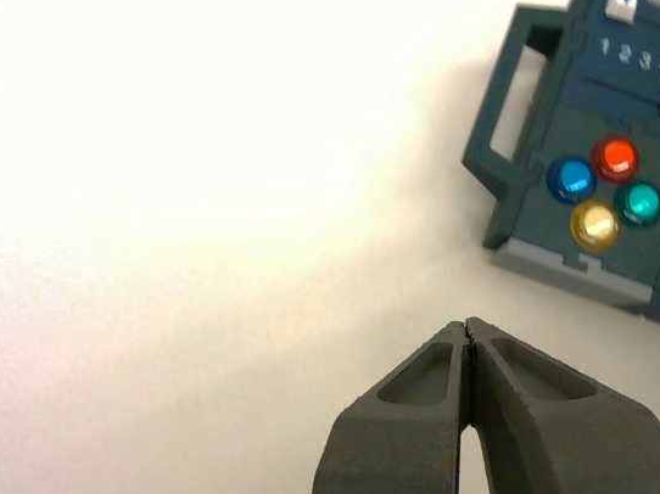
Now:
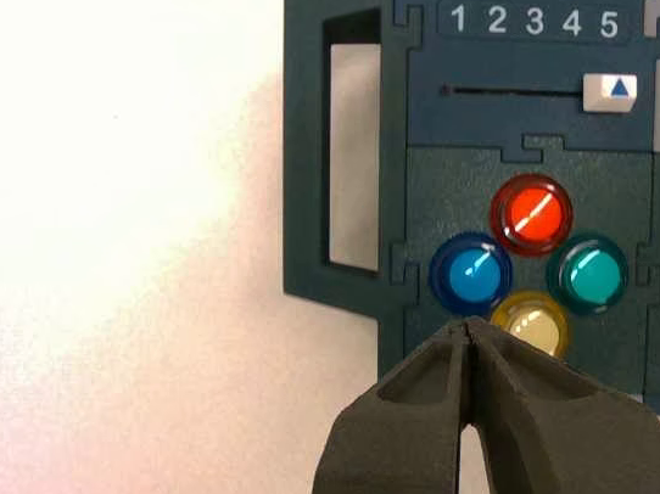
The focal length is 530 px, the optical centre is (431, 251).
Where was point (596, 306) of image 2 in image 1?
[639, 223]
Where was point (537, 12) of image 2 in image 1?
[647, 55]
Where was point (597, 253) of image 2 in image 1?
[647, 193]
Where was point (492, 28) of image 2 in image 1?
[620, 55]
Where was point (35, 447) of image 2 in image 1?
[234, 234]
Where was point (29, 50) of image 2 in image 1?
[333, 5]
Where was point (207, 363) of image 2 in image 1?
[363, 219]
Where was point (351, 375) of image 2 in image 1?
[452, 260]
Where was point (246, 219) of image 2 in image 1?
[421, 140]
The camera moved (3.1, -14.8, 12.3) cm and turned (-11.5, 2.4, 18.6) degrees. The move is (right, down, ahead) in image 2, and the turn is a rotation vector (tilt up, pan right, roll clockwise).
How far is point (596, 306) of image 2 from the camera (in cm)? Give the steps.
Match in image 1: (639, 223)
Lens distortion: small
Without the rotation = (639, 223) rotated by (11.5, -2.4, -18.6) degrees = (585, 52)
Parallax in y = 52 - 306 = -254 px
Pixels from centre = 52 - 251 = -199 px
Depth = (focal length × move down - pixels from centre × move ahead) / parallax = (530 × (-14.8) - (-199) × 12.3) / (-254) = (-7844 - (-2447.7)) / (-254) = -5396.3 / (-254) = 21.2 cm
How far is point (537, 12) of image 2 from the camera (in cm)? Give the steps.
Match in image 1: (647, 55)
Lens distortion: small
Without the rotation = (647, 55) rotated by (11.5, -2.4, -18.6) degrees = (546, -136)
Parallax in y = -136 - 12 = -148 px
Pixels from centre = -136 - 251 = -387 px
Depth = (focal length × move down - pixels from centre × move ahead) / parallax = (530 × (-14.8) - (-387) × 12.3) / (-148) = (-7844 - (-4760.1)) / (-148) = -3083.9 / (-148) = 20.8 cm
